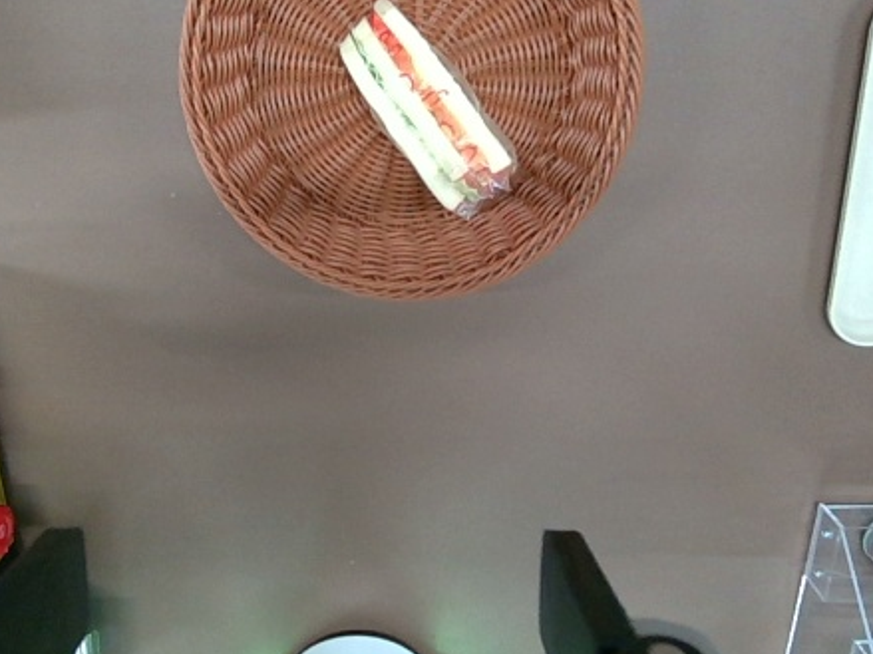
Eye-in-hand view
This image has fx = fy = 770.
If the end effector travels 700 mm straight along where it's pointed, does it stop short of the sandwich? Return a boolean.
false

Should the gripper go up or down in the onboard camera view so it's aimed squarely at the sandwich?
up

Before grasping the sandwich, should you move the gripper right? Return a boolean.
true

